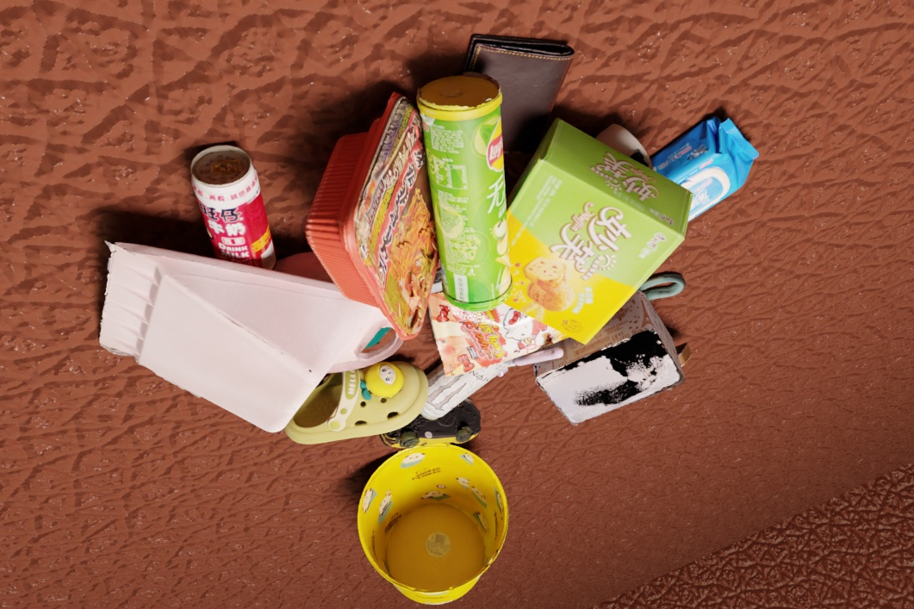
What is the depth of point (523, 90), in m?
0.715
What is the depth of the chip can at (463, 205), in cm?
72.4
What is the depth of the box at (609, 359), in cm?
111.7
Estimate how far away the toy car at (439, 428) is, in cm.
113.5
